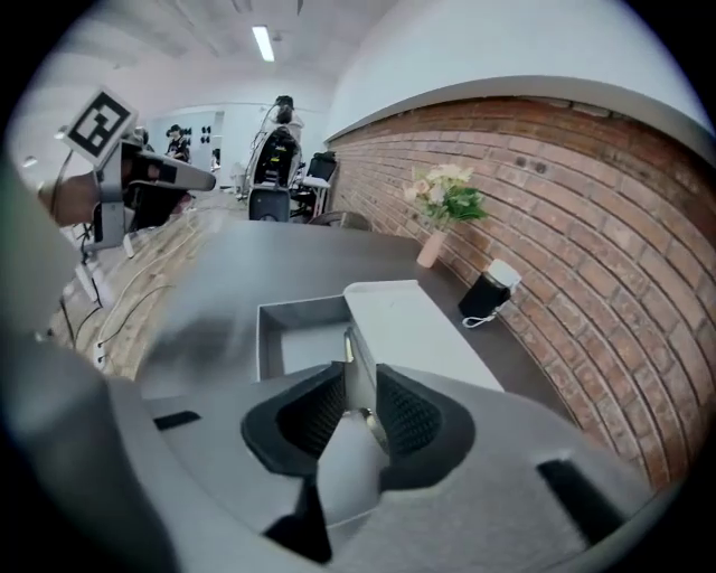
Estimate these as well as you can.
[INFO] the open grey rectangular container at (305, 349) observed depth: 225mm
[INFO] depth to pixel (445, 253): 647mm
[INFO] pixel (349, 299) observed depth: 234mm
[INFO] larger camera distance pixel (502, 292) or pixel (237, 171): pixel (237, 171)
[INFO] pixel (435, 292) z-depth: 450mm
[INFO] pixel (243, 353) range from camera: 199mm
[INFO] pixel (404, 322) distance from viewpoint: 223mm
